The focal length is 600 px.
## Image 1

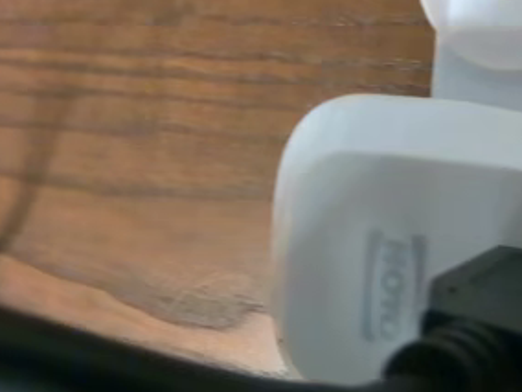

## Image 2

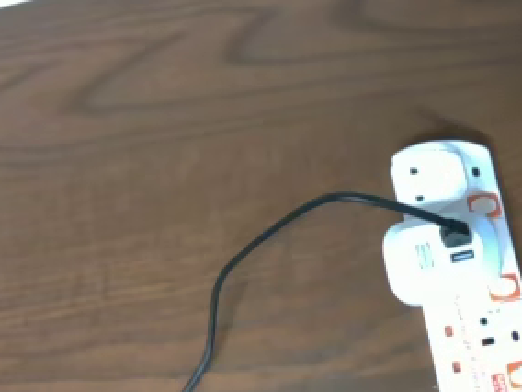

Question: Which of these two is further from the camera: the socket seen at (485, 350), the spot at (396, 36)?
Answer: spot at (396, 36)

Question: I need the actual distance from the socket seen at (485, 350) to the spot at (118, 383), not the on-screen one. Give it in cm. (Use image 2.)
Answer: 25.7

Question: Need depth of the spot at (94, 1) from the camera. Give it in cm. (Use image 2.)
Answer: 54.0

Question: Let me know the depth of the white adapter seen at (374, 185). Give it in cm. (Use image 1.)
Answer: 7.8

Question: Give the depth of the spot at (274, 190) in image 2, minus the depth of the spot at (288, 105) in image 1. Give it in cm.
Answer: 29.1

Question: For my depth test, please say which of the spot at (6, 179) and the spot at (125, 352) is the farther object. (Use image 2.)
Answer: spot at (6, 179)

